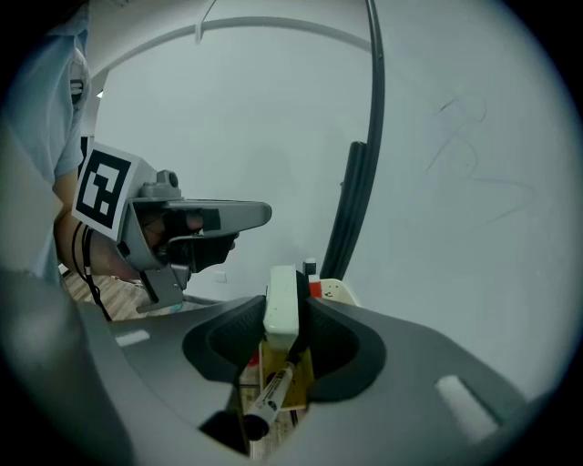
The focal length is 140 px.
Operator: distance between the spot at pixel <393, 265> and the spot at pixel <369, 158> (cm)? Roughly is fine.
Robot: 11 cm.
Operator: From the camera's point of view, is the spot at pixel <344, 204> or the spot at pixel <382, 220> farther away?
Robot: The spot at pixel <344, 204>.
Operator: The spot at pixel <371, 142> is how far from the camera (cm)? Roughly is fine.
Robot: 12 cm.
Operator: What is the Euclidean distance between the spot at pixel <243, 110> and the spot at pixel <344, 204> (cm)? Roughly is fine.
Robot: 77 cm.
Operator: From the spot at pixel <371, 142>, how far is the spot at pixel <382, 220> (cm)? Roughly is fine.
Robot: 8 cm.
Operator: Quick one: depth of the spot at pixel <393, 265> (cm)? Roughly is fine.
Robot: 10 cm.
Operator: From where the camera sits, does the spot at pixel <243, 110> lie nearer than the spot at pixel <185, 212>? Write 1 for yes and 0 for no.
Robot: 0
